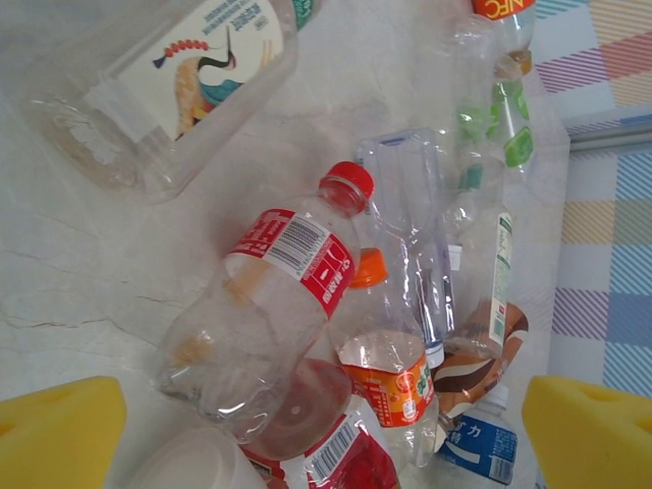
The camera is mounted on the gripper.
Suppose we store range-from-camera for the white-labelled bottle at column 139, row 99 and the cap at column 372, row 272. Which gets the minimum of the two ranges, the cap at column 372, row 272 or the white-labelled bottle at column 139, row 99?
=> The white-labelled bottle.
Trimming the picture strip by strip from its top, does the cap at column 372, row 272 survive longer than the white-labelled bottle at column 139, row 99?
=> Yes.
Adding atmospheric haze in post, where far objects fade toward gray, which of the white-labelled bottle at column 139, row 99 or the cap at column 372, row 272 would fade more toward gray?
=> The cap.
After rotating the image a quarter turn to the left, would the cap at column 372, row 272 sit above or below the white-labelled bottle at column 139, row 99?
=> Above.
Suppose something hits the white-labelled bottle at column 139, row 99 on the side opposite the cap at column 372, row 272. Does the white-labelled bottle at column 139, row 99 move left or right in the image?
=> Right.
